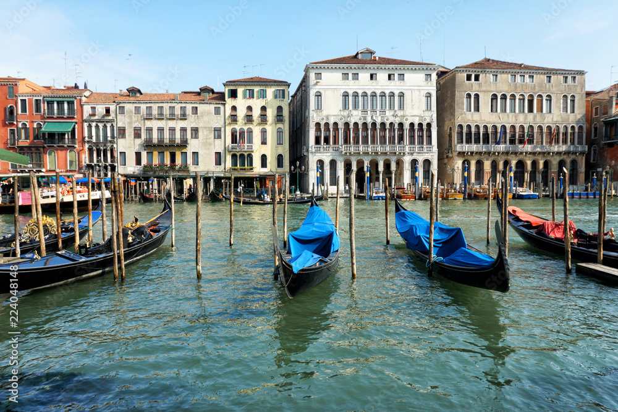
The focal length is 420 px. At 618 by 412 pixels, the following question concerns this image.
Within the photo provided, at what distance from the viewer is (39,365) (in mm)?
4473

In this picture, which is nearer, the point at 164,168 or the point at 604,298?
the point at 604,298

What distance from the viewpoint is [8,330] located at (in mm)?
5328

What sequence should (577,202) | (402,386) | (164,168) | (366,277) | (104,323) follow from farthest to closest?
(164,168) > (577,202) > (366,277) > (104,323) > (402,386)

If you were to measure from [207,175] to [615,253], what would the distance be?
24827 millimetres

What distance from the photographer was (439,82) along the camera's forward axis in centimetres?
3234

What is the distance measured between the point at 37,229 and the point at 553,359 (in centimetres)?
1028

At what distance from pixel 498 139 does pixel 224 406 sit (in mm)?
30426

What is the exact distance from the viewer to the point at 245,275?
8.08m

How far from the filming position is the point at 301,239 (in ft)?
27.0

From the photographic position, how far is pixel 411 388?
4070 millimetres

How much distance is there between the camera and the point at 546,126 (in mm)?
30281

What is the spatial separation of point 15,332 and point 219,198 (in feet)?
71.8

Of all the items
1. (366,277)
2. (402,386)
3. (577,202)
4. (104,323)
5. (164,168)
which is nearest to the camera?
(402,386)

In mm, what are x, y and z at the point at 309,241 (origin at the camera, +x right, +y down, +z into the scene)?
(6, 685, 8250)

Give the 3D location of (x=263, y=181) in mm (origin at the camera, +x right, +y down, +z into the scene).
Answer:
(-3209, -1746, 29984)

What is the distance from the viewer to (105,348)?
16.0 feet

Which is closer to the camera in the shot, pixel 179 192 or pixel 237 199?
pixel 237 199

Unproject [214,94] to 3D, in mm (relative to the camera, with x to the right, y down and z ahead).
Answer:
(-6820, -8042, 30516)

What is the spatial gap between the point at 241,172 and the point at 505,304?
24842mm

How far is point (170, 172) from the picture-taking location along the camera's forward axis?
94.5 ft

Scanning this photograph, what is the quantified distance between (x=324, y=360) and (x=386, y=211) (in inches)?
289

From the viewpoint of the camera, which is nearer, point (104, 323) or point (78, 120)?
point (104, 323)
